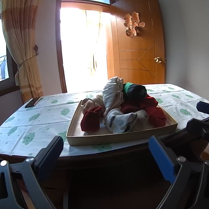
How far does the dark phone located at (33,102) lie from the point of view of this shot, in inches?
22.9 in.
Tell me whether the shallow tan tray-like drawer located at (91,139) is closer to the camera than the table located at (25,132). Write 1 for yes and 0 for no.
1
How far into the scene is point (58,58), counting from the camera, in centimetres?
106.9 cm.
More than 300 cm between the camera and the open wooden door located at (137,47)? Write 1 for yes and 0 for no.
0
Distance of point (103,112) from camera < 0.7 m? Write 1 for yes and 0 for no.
1
